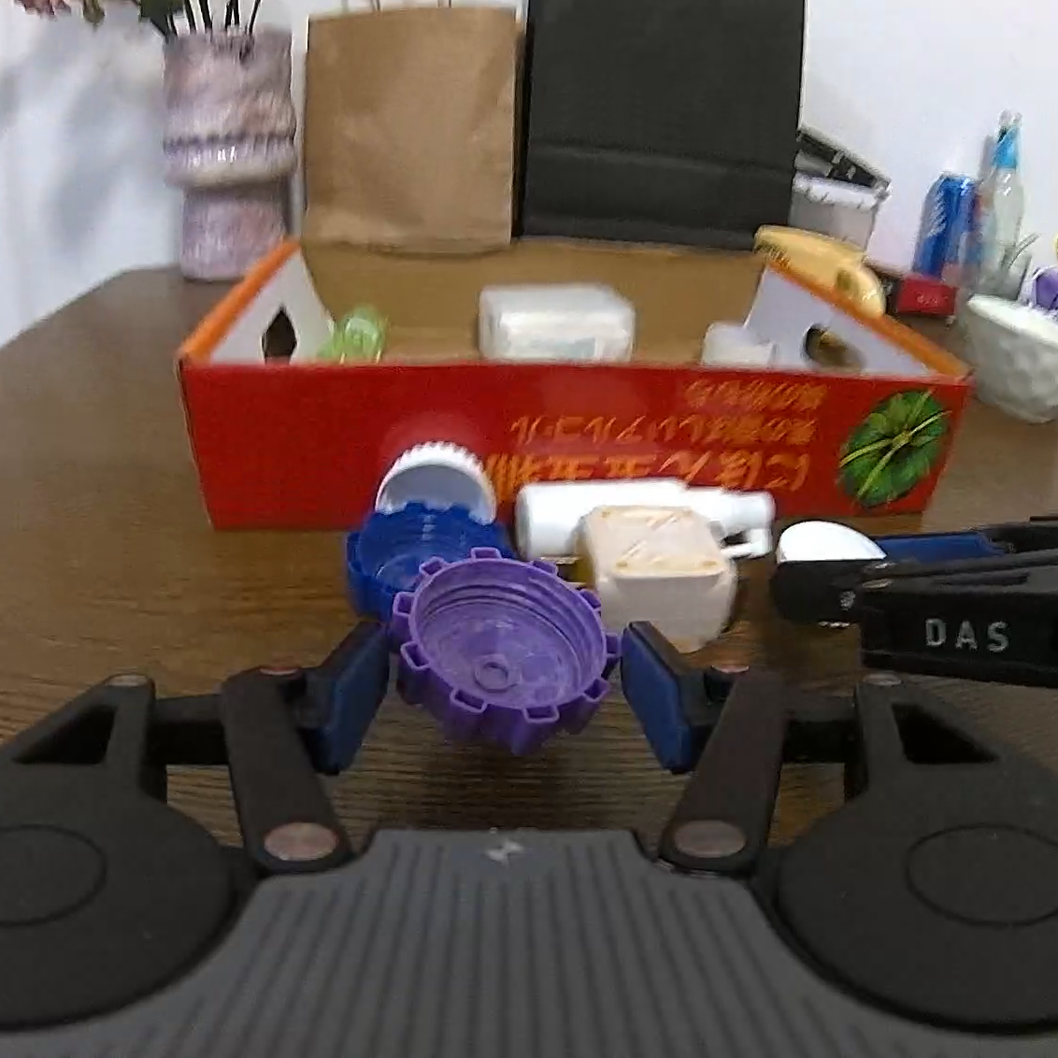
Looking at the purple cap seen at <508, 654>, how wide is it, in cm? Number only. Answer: 4.8
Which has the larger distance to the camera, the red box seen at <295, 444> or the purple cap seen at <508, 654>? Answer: red box
